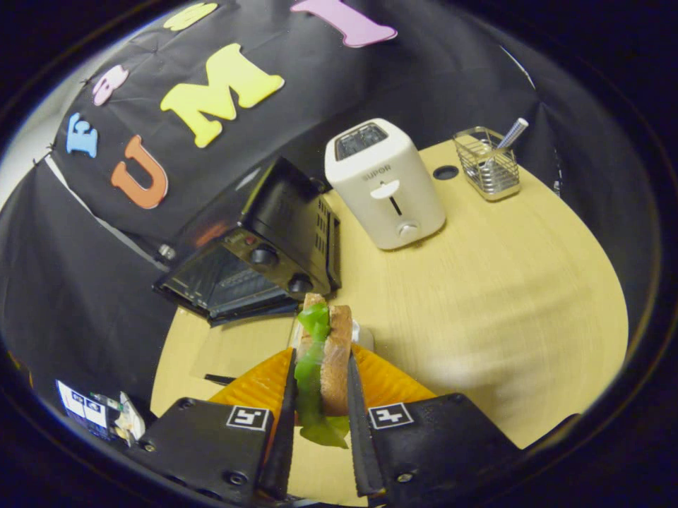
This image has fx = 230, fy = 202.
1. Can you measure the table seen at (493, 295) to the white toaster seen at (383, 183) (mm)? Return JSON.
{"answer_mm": 192}
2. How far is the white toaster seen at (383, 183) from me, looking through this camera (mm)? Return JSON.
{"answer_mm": 241}
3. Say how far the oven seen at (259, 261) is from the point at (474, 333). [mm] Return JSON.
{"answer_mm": 254}
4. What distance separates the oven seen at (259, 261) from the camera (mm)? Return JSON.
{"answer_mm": 241}
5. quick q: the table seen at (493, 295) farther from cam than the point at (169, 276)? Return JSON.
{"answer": false}
